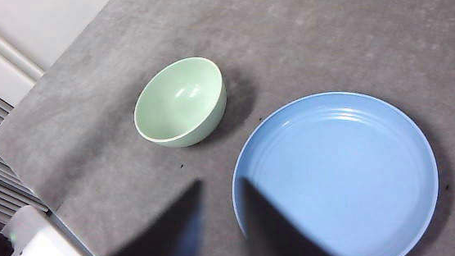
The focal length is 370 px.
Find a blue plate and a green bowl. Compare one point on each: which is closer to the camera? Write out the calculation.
Blue plate: pixel (341, 162), depth ≈ 38.8 cm
Green bowl: pixel (179, 107), depth ≈ 55.6 cm
Comparison: 38.8 < 55.6
Answer: blue plate
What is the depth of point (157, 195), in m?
0.480
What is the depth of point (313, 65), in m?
0.482
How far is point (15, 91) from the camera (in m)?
1.445
